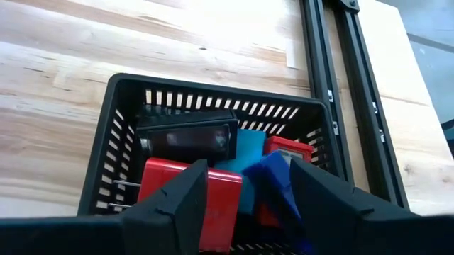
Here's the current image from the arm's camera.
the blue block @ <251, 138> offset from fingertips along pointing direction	6.3 cm
